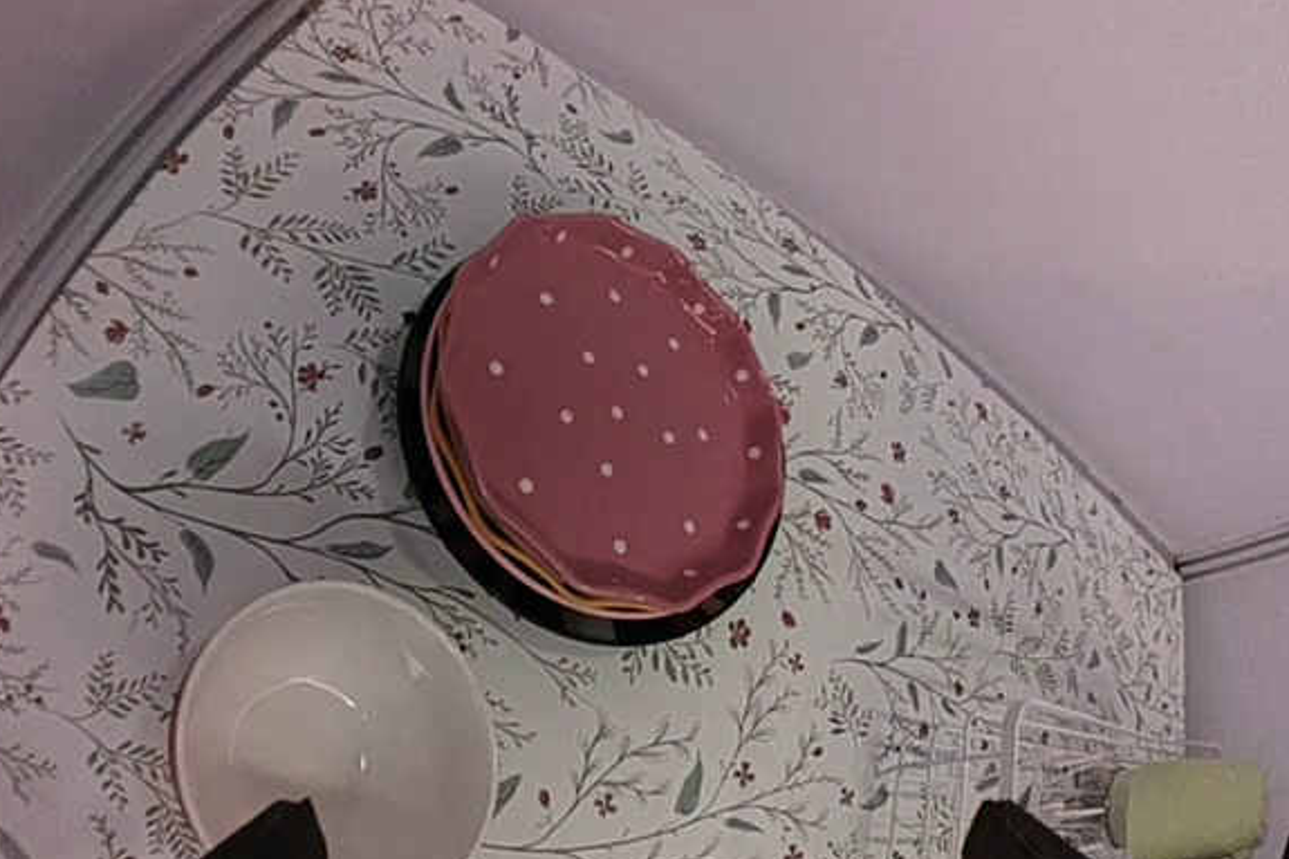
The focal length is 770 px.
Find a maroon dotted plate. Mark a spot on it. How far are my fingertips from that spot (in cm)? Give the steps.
Where the fingertips would meet: pixel (643, 854), depth ≈ 9.4 cm
Maroon dotted plate: pixel (610, 404), depth ≈ 35.2 cm
Ahead = object depth - fingertip depth = 35.2 - 9.4 = 25.8 cm
Right of the fingertips ≈ -1.4 cm
Down from the fingertips ≈ -8.1 cm
Straight-line distance = sqrt(ahead^2 + right^2 + down^2) = sqrt(25.8^2 + (-1.4)^2 + (-8.1)^2) = 27.1 cm
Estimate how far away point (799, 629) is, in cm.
44.4
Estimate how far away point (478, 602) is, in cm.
34.5
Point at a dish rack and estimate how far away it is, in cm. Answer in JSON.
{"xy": [1043, 756], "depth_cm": 55.0}
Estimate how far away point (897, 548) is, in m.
0.52
